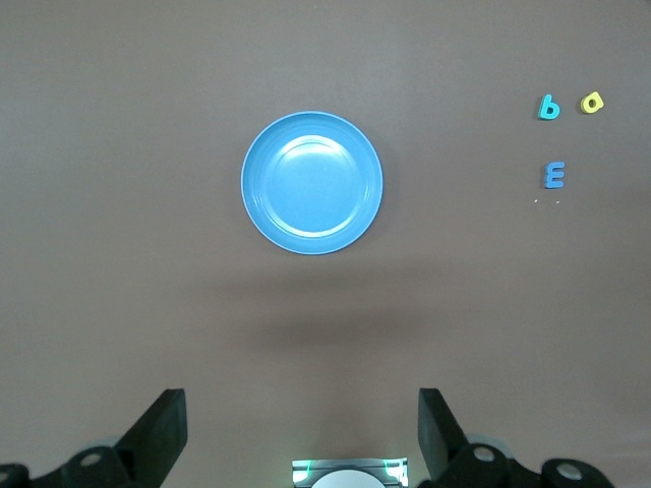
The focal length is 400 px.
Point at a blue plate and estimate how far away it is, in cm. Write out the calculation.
Position in the image: (310, 170)
Edges: (311, 112), (311, 253)
Apparent size = 253 - 112 = 141 px
Actual size: about 19.7 cm
Depth = focal length * actual size / apparent size = 400 * 19.7 / 141 = 55.9 cm
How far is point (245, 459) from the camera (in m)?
0.660
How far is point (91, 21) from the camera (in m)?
0.534
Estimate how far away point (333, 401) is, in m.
0.637
